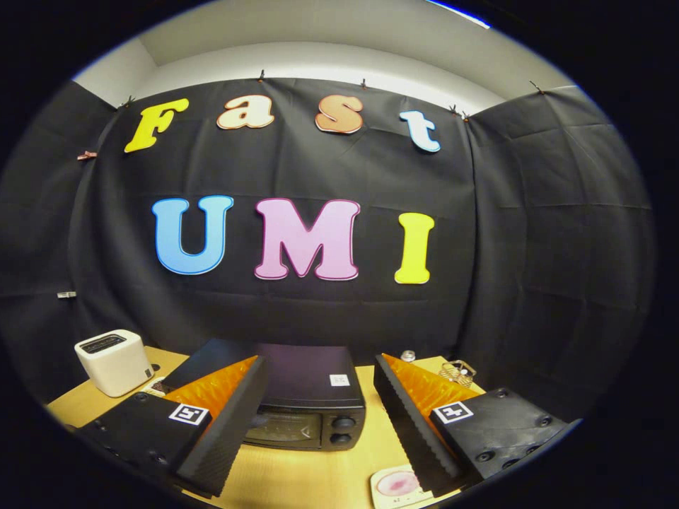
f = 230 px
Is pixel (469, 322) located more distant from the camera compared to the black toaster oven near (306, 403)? yes
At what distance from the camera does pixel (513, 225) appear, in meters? 0.768 m
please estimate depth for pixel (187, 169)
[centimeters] 69.6 cm
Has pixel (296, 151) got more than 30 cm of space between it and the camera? yes
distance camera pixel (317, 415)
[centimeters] 24.6 cm
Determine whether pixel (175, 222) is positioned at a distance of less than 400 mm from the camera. no
